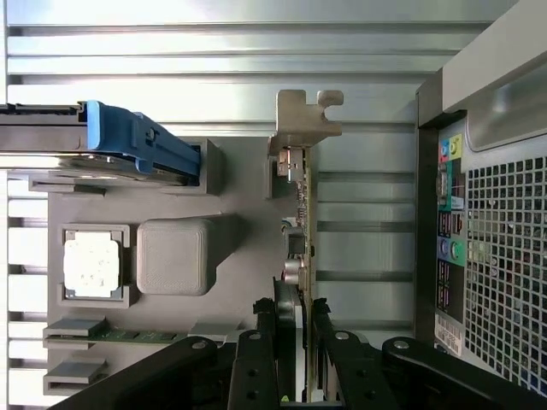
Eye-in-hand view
> Along the viewing direction, how far away is the tray at (170, 257)? Answer in a sentence.
The camera is 5.0 inches from the tray at (170, 257).
> Camera-wise, the silver bracket at (306, 120) or the point at (355, 171), which is closer? Answer in a sentence.
The silver bracket at (306, 120) is the nearer one.
> Okay, the point at (391, 166) versus the point at (55, 118): which one's closer to the camera? Answer in a sentence.
The point at (55, 118) is nearer.
